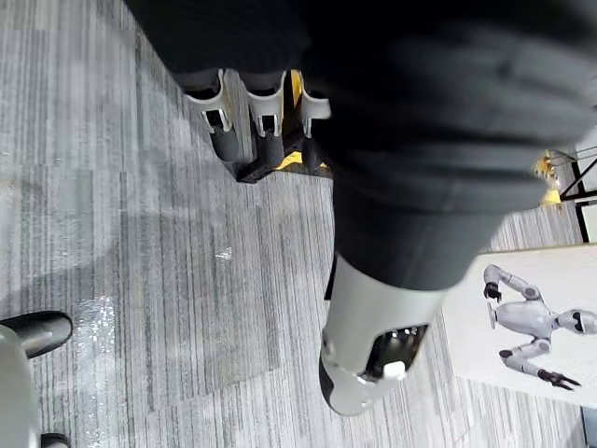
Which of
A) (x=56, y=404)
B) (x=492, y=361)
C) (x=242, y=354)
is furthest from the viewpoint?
(x=492, y=361)

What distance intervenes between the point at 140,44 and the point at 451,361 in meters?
1.403

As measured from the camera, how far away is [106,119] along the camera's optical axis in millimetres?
565

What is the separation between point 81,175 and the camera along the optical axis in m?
0.533

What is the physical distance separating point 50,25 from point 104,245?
0.451m

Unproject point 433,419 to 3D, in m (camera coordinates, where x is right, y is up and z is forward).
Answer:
(0.424, -0.630, 0.935)

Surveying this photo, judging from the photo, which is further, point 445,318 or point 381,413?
point 445,318

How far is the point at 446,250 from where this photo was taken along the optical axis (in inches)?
2.01

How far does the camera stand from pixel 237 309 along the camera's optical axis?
0.644 metres

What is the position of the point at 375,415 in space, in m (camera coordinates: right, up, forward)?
(0.198, -0.530, 0.803)

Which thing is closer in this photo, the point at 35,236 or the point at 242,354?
the point at 35,236

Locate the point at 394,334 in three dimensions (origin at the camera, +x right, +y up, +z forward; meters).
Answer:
(0.019, -0.022, 0.060)

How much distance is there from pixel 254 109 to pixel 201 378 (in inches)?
23.96

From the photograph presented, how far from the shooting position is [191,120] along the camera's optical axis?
669mm

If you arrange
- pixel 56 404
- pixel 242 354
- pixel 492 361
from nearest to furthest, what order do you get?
1. pixel 56 404
2. pixel 242 354
3. pixel 492 361

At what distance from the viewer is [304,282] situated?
0.765 meters

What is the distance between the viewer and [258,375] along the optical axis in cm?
65.0

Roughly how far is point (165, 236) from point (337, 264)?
609 millimetres

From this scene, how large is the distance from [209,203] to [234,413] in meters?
0.468

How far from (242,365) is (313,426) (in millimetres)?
256

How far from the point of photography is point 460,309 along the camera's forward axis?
1.065 metres

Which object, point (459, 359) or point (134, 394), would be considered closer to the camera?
point (134, 394)

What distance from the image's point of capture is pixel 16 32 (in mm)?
510
